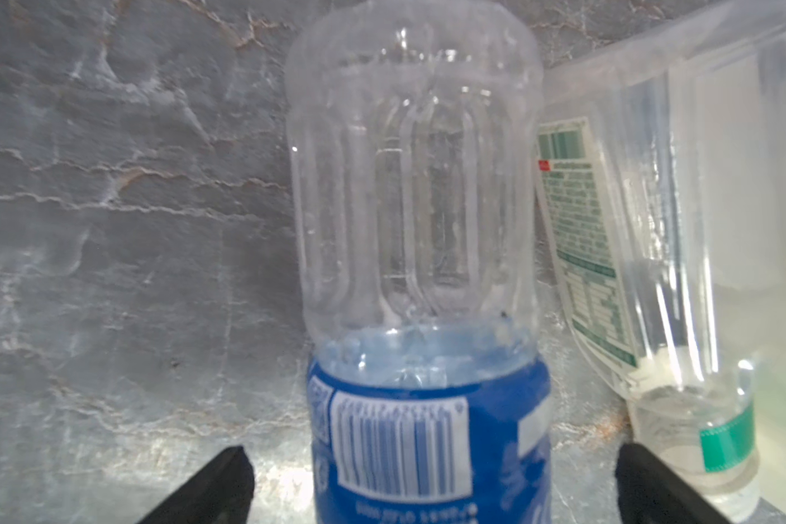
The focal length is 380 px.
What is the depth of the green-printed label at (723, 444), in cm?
12.9
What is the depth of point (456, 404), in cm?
7.4
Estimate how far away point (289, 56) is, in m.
0.116
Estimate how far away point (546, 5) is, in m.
0.139
